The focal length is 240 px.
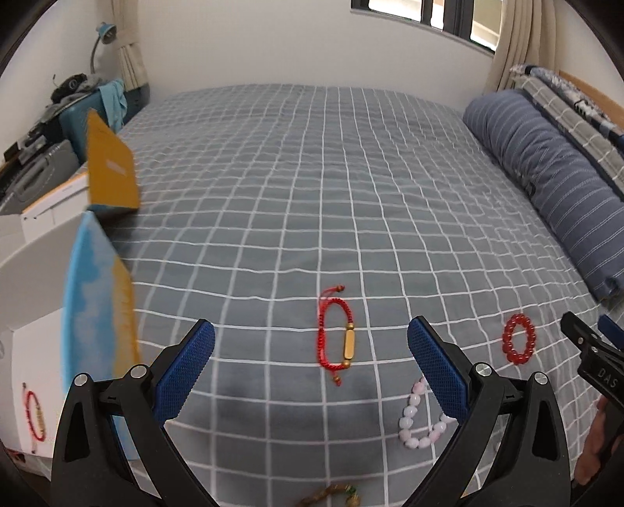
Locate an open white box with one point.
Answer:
(23, 394)

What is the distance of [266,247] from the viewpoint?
0.30 metres

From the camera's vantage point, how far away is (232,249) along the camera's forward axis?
0.965 ft

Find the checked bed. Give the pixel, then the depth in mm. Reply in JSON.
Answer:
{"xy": [296, 187], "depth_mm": 403}

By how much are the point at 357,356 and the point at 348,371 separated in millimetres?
16

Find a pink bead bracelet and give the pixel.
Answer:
(419,419)

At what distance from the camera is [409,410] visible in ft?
0.55

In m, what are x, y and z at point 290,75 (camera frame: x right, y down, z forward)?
(-0.083, -0.767, 0.801)

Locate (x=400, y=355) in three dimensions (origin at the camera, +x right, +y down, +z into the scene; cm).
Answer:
(8.9, 9.7, 20.9)

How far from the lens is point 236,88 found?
2.581 feet

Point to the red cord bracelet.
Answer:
[336, 334]

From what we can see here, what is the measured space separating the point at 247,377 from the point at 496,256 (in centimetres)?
40.0

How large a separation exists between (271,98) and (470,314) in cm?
89.0

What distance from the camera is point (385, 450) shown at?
14.8cm

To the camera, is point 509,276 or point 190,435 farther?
point 509,276

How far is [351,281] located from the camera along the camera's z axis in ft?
0.88

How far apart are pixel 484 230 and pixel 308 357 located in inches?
15.14

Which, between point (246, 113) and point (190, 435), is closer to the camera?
point (190, 435)

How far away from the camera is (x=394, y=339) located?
22.0 centimetres

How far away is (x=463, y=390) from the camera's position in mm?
57
